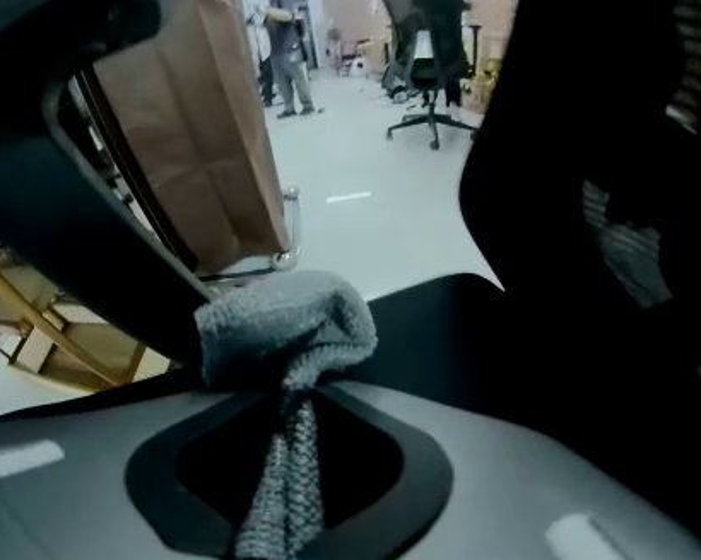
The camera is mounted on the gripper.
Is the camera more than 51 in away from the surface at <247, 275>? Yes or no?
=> No
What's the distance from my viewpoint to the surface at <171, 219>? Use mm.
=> The camera is 502 mm from the surface at <171, 219>.
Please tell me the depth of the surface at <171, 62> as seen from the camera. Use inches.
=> The depth is 11.6 in.
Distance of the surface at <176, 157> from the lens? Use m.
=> Its depth is about 0.430 m.
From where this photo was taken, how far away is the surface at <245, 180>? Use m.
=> The depth is 0.516 m.
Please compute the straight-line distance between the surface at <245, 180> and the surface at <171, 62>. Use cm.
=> Looks like 29.0 cm.
